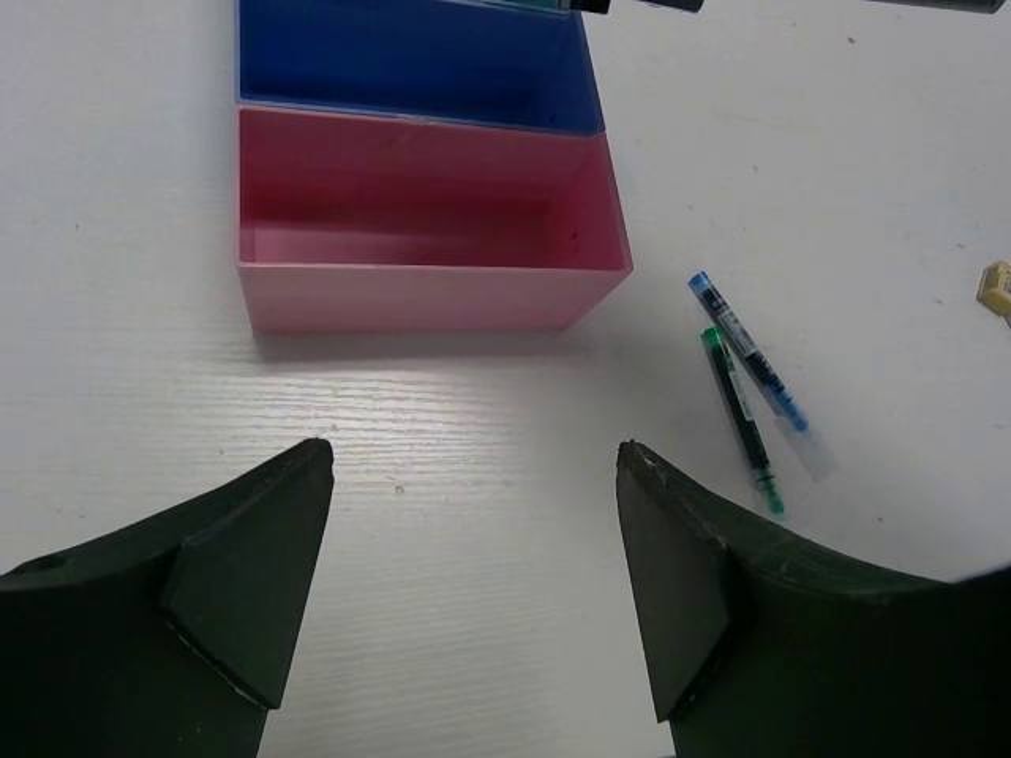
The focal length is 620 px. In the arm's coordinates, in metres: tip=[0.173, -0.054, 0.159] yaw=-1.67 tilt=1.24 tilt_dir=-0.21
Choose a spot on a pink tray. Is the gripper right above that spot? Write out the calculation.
Pink tray: pixel (384, 225)
Going straight down, the gripper lands at: (384, 525)
Offset right in the picture ≈ -0.010 m
Offset up in the picture ≈ 0.155 m
Picture right, in the arm's axes = (cos(yaw), sin(yaw)) = (cos(-1.67), sin(-1.67)) = (-0.099, -0.995)
Picture up, in the arm's axes = (-sin(yaw), cos(yaw)) = (0.995, -0.099)
Move = offset right * picture right + offset up * picture up = -0.010 * (-0.099, -0.995) + 0.155 * (0.995, -0.099) = (0.155, -0.005) m
New position = tip + move = (0.173, -0.054) + (0.155, -0.005) = (0.328, -0.059) m
Length of the move = sqrt(0.155^2 + (-0.005)^2) = 0.155 m
Lined up (within 0.02 m)? 0.155 >= 0.02, so no
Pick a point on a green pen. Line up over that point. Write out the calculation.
Green pen: pixel (729, 379)
Going straight down, the gripper lands at: (384, 525)
Offset right in the picture ≈ 0.191 m
Offset up in the picture ≈ 0.087 m
Picture right, in the arm's axes = (cos(yaw), sin(yaw)) = (cos(-1.67), sin(-1.67)) = (-0.099, -0.995)
Picture up, in the arm's axes = (-sin(yaw), cos(yaw)) = (0.995, -0.099)
Move = offset right * picture right + offset up * picture up = 0.191 * (-0.099, -0.995) + 0.087 * (0.995, -0.099) = (0.068, -0.199) m
New position = tip + move = (0.173, -0.054) + (0.068, -0.199) = (0.241, -0.253) m
Length of the move = sqrt(0.068^2 + (-0.199)^2) = 0.210 m
Lined up to begin with (within 0.02 m)? 0.210 >= 0.02, so no
